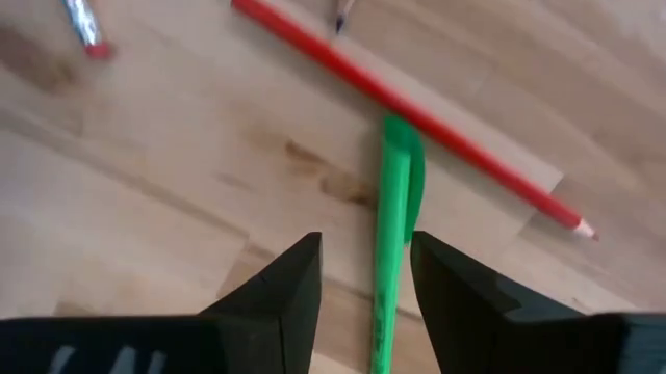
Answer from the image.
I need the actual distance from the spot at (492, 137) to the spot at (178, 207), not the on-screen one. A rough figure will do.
14 cm
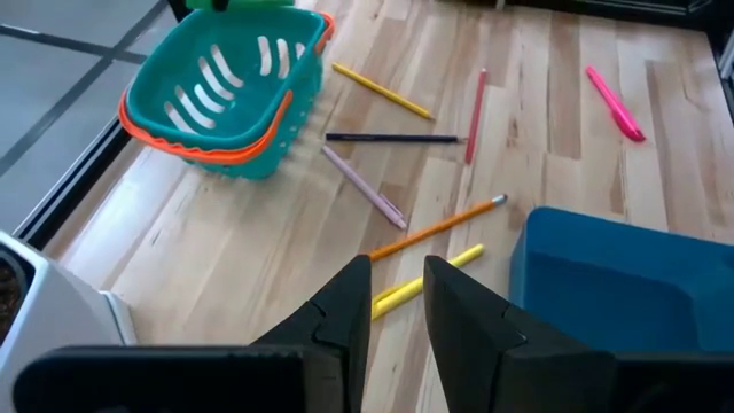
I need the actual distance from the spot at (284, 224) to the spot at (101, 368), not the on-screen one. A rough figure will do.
36 cm
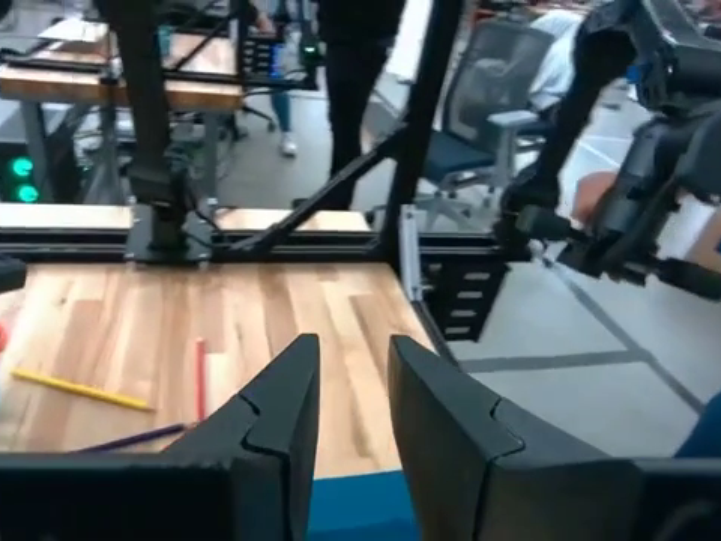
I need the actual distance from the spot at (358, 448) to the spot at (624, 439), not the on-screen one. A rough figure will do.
159 cm
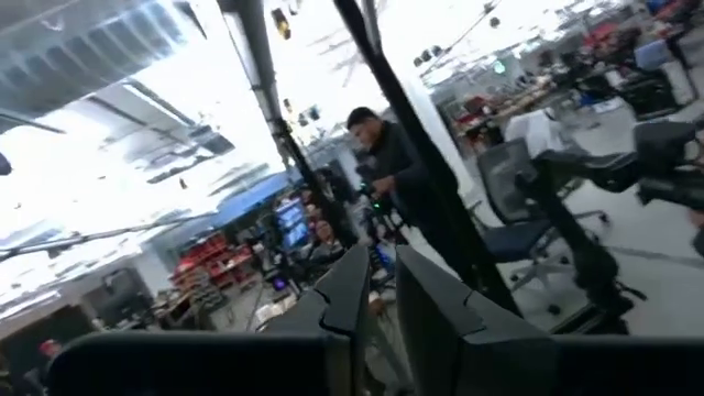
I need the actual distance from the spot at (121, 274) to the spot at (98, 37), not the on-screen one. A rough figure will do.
395 cm
